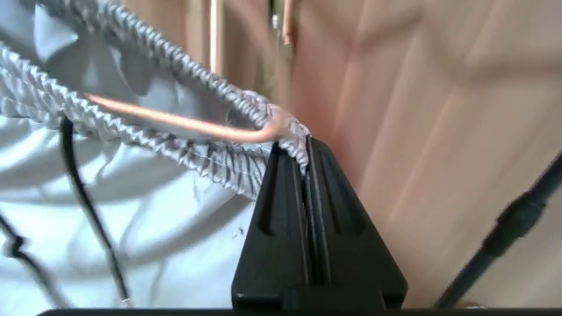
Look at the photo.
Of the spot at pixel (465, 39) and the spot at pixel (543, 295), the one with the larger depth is the spot at pixel (543, 295).
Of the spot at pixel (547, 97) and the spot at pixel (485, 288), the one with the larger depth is the spot at pixel (485, 288).
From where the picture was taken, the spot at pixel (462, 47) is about 0.415 metres away.
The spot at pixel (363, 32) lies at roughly 0.443 metres from the camera.
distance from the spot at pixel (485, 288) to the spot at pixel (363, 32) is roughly 0.697 metres
